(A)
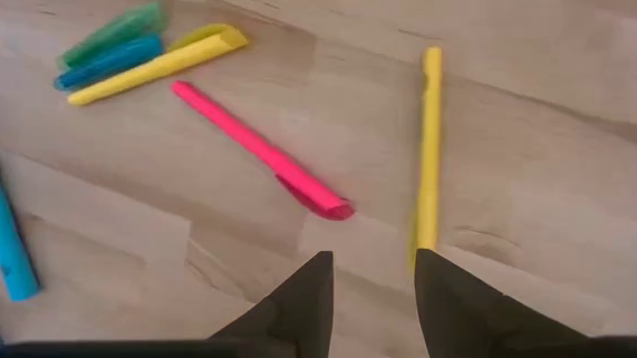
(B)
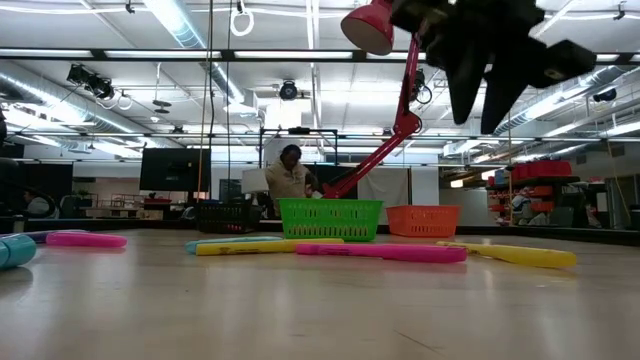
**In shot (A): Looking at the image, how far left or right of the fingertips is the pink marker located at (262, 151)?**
In the left-right direction, the pink marker located at (262, 151) is displaced from the claw by 5.9 centimeters left.

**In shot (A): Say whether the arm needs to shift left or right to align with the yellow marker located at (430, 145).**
Horizontally, the yellow marker located at (430, 145) is offset from the gripper to the right.

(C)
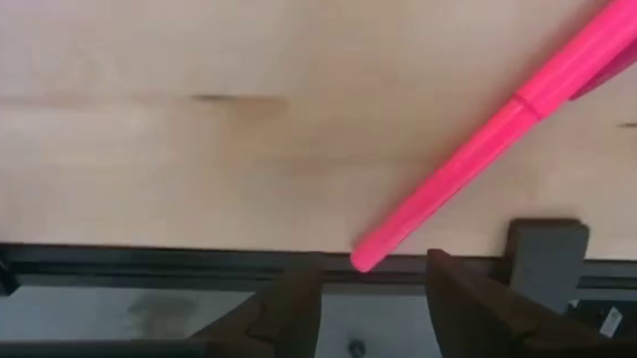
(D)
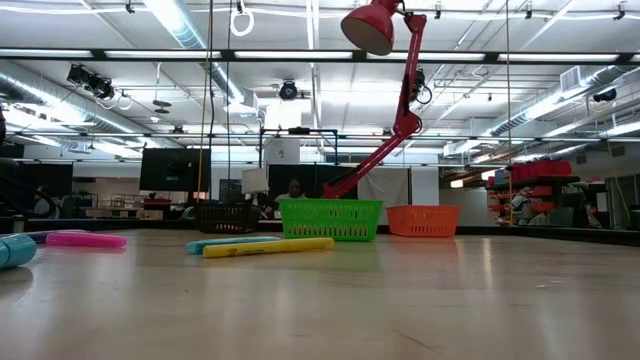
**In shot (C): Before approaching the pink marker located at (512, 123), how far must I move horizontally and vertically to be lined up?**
To line the gripper up with the pink marker located at (512, 123), it should move 4.1 centimeters right and 4.0 centimeters up.

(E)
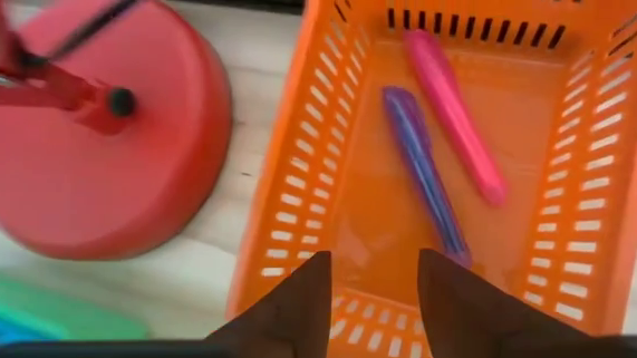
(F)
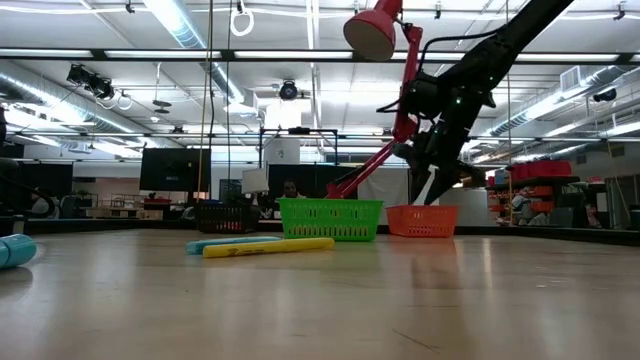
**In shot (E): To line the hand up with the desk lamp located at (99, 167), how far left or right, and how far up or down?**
To face the desk lamp located at (99, 167) head-on, the hand should translate 13.1 centimeters left and 1.0 centimeters up.

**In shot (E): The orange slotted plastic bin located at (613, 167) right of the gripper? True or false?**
true

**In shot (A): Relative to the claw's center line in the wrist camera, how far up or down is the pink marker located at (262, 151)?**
In the wrist view, the vertical jog that puts the tool tip in line with the pink marker located at (262, 151) is 0.8 centimeters up.

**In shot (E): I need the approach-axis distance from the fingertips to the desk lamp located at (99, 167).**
The remaining forward travel before the fingers are even with the desk lamp located at (99, 167) is 7.7 centimeters.

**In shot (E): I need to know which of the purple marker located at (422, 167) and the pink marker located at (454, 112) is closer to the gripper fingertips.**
When the purple marker located at (422, 167) and the pink marker located at (454, 112) are compared by distance to the fingertips, the closer is the purple marker.

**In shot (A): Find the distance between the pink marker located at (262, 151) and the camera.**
The distance from the camera to the pink marker located at (262, 151) comes out to 22.2 centimeters.

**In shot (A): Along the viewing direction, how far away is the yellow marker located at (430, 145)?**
Relative to the camera, the yellow marker located at (430, 145) sits at a depth of 19.8 centimeters.

